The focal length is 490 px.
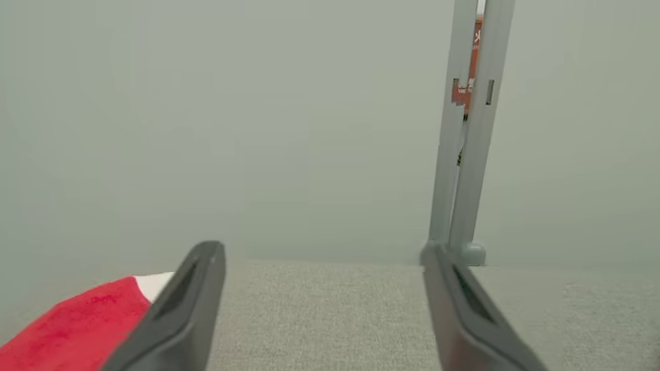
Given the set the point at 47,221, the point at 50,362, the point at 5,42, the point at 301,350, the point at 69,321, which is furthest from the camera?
the point at 47,221

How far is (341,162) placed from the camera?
735 millimetres

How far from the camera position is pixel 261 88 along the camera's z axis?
698mm

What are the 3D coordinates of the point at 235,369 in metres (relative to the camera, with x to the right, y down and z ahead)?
(-0.064, 0.124, 0.312)

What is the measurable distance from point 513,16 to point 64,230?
744 millimetres

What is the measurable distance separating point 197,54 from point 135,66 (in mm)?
91

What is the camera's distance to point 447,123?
28.42 inches

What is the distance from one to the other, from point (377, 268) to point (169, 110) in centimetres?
41.4

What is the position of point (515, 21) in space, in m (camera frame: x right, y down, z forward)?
(0.246, -0.218, 0.676)

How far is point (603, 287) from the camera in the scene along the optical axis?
433 mm

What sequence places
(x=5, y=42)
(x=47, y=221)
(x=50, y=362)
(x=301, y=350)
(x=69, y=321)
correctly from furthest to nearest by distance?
(x=47, y=221), (x=5, y=42), (x=301, y=350), (x=69, y=321), (x=50, y=362)

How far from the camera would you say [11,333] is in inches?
14.19

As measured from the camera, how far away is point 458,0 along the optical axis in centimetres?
66.6

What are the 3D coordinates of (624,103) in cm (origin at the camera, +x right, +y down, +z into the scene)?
(41.7, -11.5, 71.0)

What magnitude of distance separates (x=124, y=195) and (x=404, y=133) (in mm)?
442

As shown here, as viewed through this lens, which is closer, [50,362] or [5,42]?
[50,362]

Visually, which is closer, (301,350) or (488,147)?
(301,350)

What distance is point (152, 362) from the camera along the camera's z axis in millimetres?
72

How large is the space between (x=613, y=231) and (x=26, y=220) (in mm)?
946

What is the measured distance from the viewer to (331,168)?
2.421 feet

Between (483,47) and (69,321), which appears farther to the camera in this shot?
(483,47)

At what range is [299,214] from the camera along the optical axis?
2.496 feet

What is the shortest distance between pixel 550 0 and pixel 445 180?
0.899 ft
